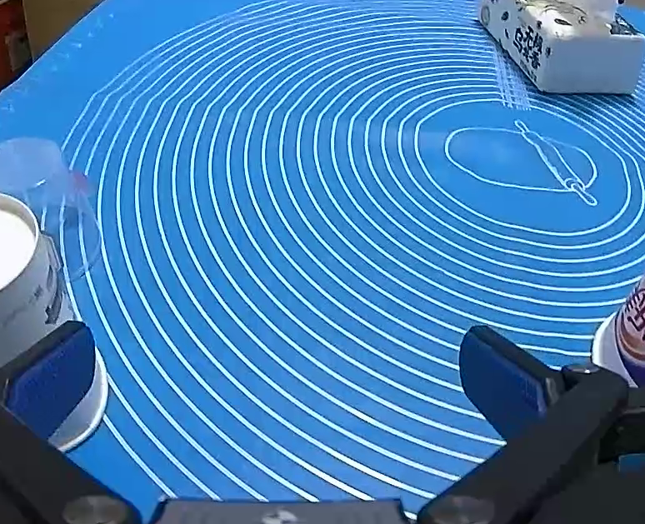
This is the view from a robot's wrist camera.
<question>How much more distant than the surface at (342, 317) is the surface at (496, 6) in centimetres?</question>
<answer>Approximately 19.3 cm.</answer>
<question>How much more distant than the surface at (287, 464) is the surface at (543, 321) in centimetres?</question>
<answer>Approximately 5.3 cm.</answer>
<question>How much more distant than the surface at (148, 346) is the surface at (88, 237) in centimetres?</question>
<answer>Approximately 3.9 cm.</answer>
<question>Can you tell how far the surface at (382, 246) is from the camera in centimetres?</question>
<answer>Approximately 29.1 cm.</answer>
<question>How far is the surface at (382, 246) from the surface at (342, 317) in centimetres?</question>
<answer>Approximately 4.9 cm.</answer>
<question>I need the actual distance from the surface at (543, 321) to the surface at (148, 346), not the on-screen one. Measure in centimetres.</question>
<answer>Approximately 16.7 cm.</answer>
